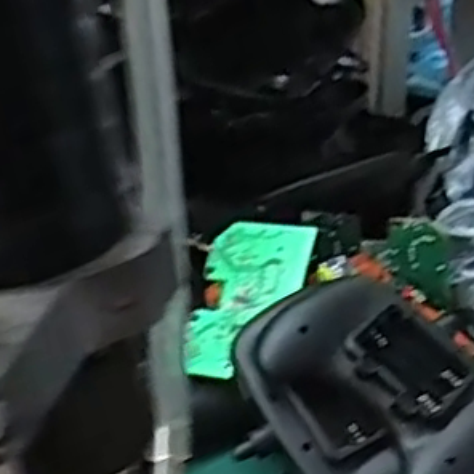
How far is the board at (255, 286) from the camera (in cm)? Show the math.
Edges: (269, 222), (225, 379)
Physical size ≈ 8.6 cm
Size in the image = √((269 − 225)² + (379 − 222)²) = 163 px
Focal length ≈ 940 px
Depth = focal length × physical size / size in the image = 940 × 8.6 / 163 = 49.6 cm
